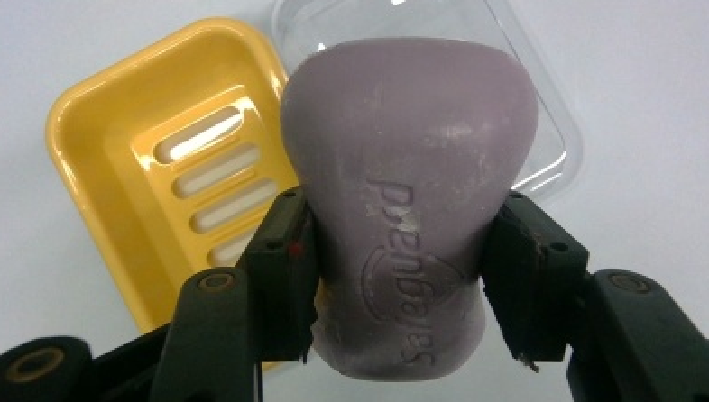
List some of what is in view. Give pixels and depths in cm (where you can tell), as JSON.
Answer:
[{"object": "yellow soap dish", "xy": [134, 168], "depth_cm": 17.0}, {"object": "clear plastic lid", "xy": [522, 42]}]

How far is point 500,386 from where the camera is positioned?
0.18 m

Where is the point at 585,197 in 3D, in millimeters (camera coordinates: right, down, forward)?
(107, -2, 178)

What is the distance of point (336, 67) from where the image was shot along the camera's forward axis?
0.07 metres

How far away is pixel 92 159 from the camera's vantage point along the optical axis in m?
0.16

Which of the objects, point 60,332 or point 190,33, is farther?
point 60,332

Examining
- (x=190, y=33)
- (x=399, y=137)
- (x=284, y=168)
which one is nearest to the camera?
(x=399, y=137)

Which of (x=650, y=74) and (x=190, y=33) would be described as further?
(x=650, y=74)

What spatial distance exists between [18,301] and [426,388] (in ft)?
0.65

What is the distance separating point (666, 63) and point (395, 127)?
0.18 metres

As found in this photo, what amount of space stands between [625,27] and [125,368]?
223mm

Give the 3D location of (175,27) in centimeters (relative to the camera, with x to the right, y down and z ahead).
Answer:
(-8.2, -8.0, 18.1)

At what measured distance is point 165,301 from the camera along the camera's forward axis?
160 millimetres

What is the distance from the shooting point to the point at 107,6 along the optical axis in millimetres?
182

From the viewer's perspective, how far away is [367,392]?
0.602ft

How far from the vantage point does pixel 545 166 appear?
178 mm

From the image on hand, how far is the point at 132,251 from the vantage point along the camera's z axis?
156 millimetres

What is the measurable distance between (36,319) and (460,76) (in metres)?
0.22
